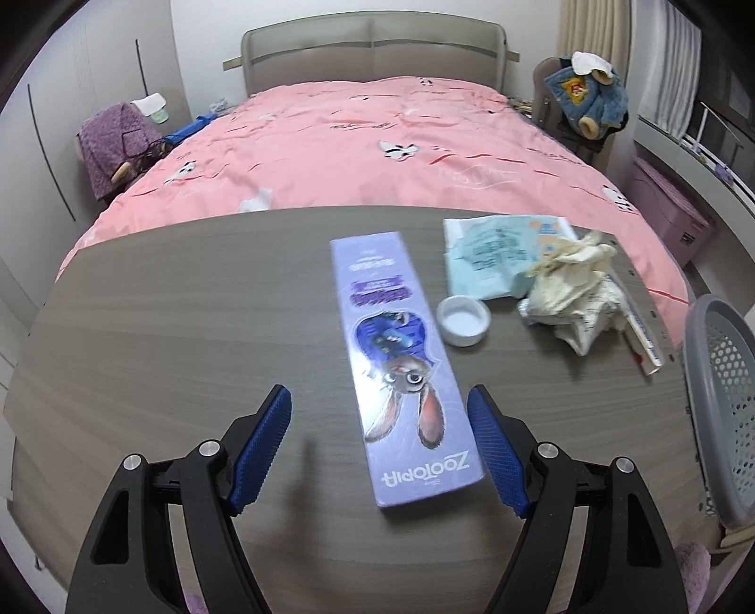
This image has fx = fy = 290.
Operator: How broad is the purple toothpaste box? A rough figure will do.
Robot: 4cm
Operator: From the camera, how far is the pink cover located at (331,141)? A rough figure will do.
Robot: 54cm
Operator: Work out how far the purple toothpaste box is from the camera's viewpoint. A rough figure will do.
Robot: 10cm
